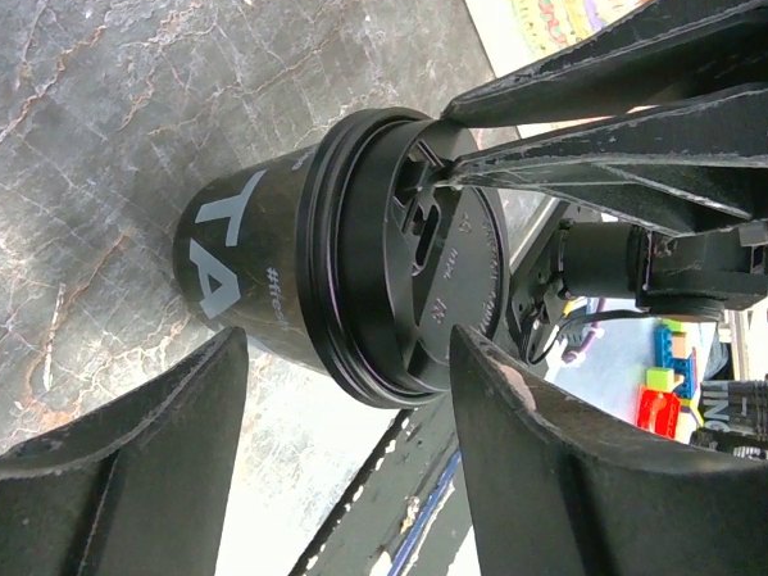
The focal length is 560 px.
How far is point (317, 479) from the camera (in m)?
0.27
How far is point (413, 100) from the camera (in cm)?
32.4
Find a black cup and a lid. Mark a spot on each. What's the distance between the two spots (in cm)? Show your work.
Black cup: pixel (342, 258), depth ≈ 13.6 cm
Lid: pixel (422, 239), depth ≈ 14.9 cm
Gap across the image ≈ 2.2 cm
Depth gap = 14.9 − 13.6 = 1.3 cm
Straight-line distance = √(gap across the image² + depth gap²) = √(2.2² + 1.3²) = 2.6 cm
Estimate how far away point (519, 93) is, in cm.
14.3
